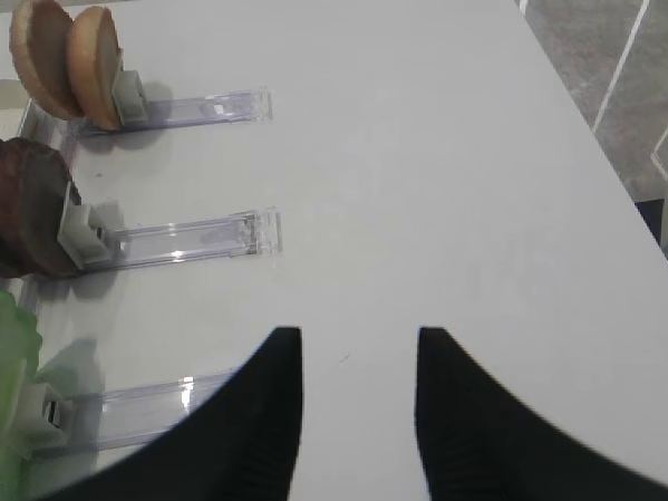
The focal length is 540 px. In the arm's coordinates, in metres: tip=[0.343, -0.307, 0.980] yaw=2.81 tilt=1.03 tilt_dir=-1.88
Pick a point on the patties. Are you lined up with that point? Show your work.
Patties: pixel (34, 218)
Spot straight below the gripper: below the image
Error right in the image ≈ -0.198 m
Error up in the image ≈ 0.159 m
Image right, in the arm's axes = (cos(yaw), sin(yaw)) = (cos(2.81), sin(2.81)) = (-0.946, 0.326)
Image up, in the arm's axes = (-sin(yaw), cos(yaw)) = (-0.326, -0.946)
Move = error right * image right + error up * image up = -0.198 * (-0.946, 0.326) + 0.159 * (-0.326, -0.946) = (0.135, -0.215) m
New position = tip + move = (0.343, -0.307) + (0.135, -0.215) = (0.478, -0.522) m
Distance to move = sqrt(0.135^2 + (-0.215)^2) = 0.254 m
Lined up (within 0.02 m)? 0.254 >= 0.02, so no
